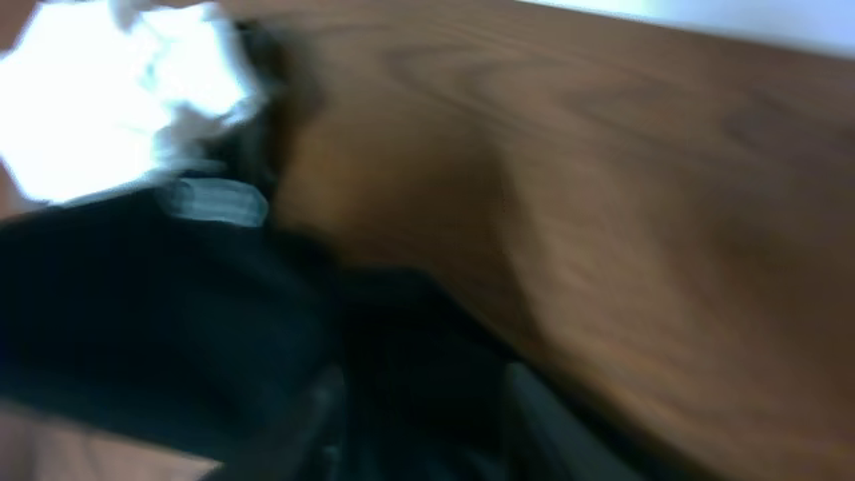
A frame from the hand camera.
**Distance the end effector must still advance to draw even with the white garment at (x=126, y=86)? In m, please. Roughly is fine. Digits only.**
0.31

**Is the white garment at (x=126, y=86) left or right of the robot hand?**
left

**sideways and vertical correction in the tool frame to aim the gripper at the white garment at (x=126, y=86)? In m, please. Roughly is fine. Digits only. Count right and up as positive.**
-0.26, 0.04

